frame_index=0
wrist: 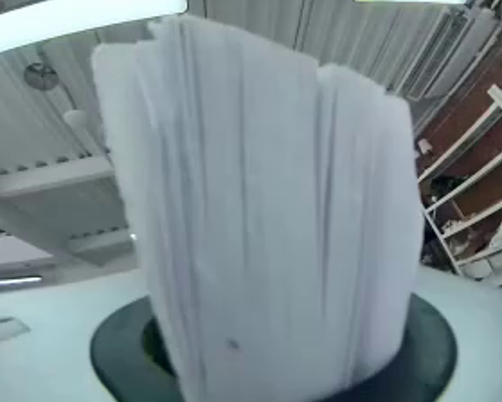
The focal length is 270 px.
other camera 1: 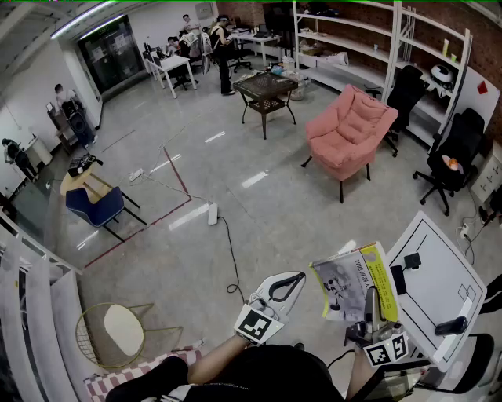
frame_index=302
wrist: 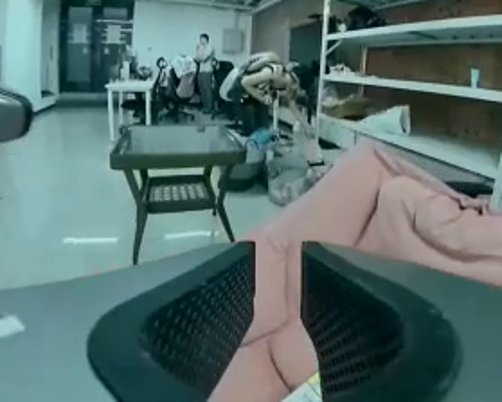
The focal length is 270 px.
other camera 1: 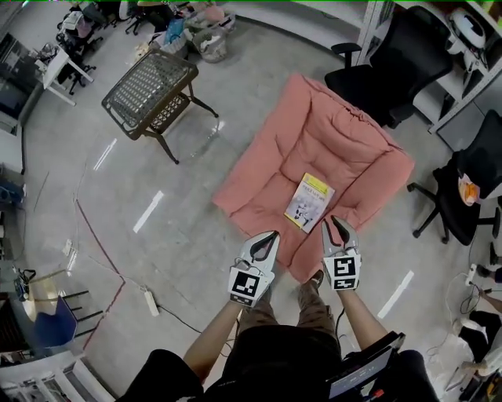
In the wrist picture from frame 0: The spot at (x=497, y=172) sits 2.73 m from the camera.
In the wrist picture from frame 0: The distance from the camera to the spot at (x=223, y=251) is 0.07 m.
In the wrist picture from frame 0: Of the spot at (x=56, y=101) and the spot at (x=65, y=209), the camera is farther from the spot at (x=65, y=209).
